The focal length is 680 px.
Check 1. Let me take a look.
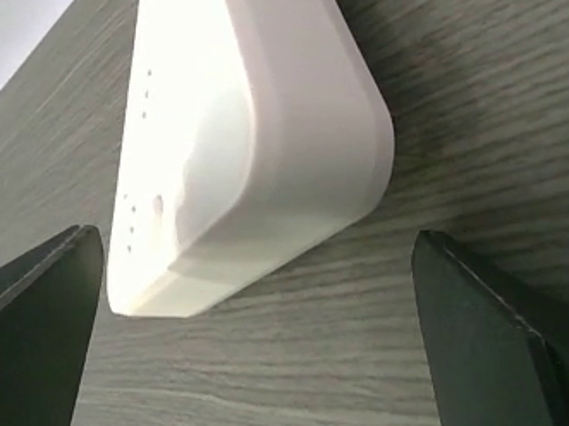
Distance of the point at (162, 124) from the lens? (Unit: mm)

178 mm

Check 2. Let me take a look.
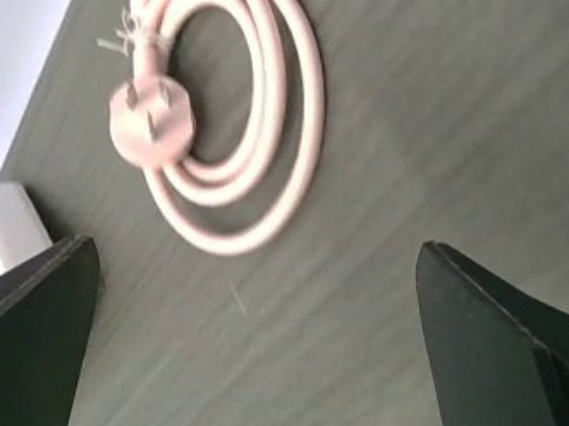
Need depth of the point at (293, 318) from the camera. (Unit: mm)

261 mm

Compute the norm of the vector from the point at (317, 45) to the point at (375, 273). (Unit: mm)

82 mm

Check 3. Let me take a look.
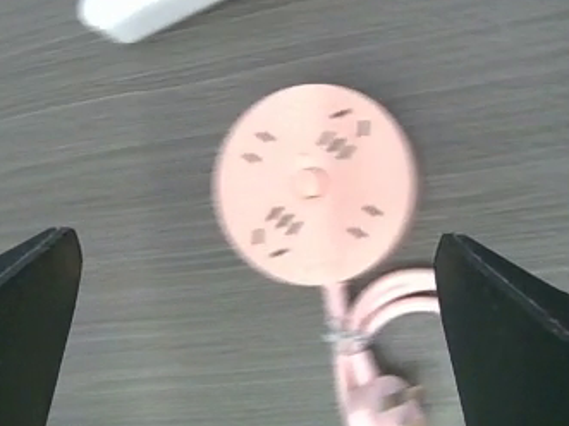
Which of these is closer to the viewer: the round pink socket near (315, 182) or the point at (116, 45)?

The round pink socket near (315, 182)

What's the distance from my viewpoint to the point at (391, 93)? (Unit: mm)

351 mm

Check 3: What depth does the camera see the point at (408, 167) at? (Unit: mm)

320 mm

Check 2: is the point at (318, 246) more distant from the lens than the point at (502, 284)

Yes

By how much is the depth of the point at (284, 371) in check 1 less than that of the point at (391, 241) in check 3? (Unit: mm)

119 mm

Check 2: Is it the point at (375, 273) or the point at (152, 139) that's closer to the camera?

The point at (375, 273)

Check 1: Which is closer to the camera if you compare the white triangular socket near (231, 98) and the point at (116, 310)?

The white triangular socket near (231, 98)

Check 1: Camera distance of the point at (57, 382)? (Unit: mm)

123 mm

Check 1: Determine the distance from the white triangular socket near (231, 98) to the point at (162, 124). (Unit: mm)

50 mm

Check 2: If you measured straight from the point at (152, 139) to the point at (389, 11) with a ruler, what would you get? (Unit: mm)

110 mm

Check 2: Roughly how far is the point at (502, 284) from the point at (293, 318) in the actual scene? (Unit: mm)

153 mm

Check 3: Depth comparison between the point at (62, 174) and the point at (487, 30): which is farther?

The point at (62, 174)

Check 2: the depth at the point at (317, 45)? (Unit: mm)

234 mm

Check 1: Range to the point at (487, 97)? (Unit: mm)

140 mm

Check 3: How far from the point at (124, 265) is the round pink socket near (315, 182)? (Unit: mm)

131 mm

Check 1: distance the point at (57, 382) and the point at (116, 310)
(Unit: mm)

97 mm

